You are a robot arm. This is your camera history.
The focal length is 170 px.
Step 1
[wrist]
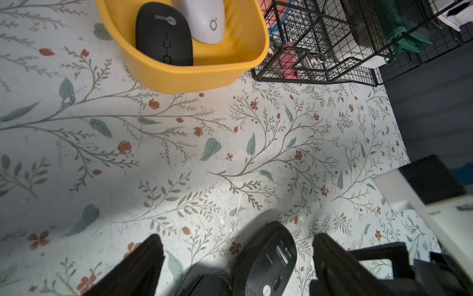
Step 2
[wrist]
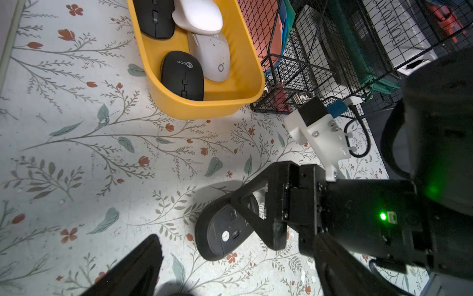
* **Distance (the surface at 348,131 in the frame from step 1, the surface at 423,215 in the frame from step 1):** 26cm
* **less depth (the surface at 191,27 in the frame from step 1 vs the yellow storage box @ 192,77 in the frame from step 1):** The yellow storage box @ 192,77 in the frame from step 1
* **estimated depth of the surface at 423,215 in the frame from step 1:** 12cm
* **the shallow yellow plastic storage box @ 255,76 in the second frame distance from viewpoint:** 25cm
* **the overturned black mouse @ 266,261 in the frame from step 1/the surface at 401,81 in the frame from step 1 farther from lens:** The surface at 401,81 in the frame from step 1
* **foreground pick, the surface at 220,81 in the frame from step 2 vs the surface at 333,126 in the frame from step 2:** The surface at 333,126 in the frame from step 2
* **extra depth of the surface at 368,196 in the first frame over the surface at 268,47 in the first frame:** 15cm
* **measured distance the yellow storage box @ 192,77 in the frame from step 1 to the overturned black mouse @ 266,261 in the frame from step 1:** 19cm
